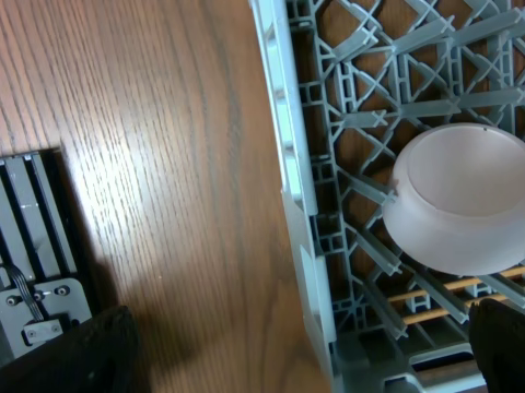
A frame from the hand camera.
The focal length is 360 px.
### what in-plane offset gets the end effector aligned with the grey dish rack at column 405, row 88 in the wrist cam view
(Unit: m)
Right: 0.093m, up: 0.022m.

### How far in front of the tool tip does the grey dish rack at column 405, row 88 sit along the tool axis, ignoring sideways offset? (Unit: m)
Roughly 0.247m.

